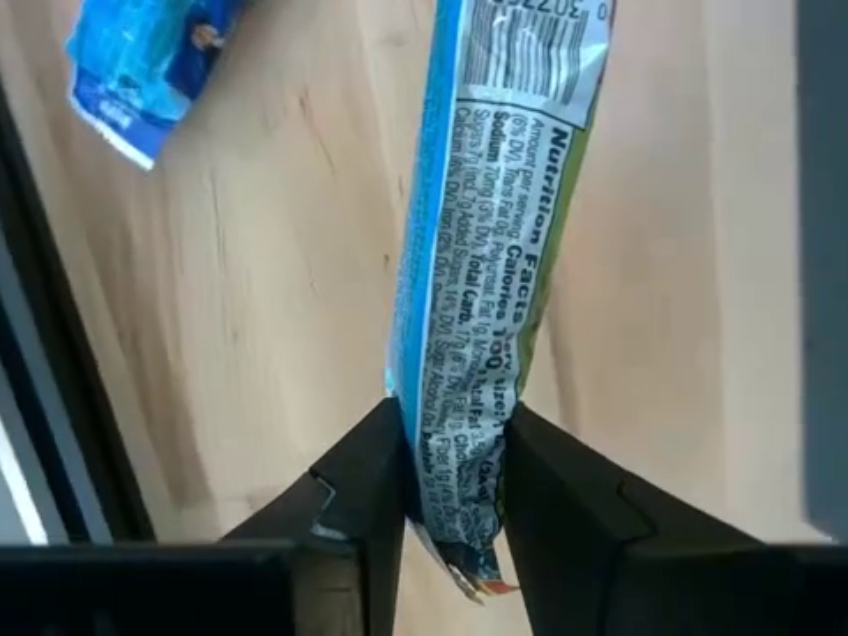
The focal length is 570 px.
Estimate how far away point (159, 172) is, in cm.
15.7
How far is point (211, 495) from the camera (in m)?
0.181
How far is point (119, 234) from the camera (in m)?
0.161
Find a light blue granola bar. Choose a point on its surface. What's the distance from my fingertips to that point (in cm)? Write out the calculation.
Where the fingertips would meet: at (452, 423), depth ≈ 11.0 cm
Light blue granola bar: at (492, 265), depth ≈ 8.6 cm
Ahead = object depth − fingertip depth = 8.6 − 11.0 = -2.4 cm
Right of the fingertips ≈ 0.4 cm
Down from the fingertips ≈ -2.8 cm
Straight-line distance = √(ahead² + right² + down²) = √((-2.4)² + 0.4² + (-2.8)²) = 3.7 cm
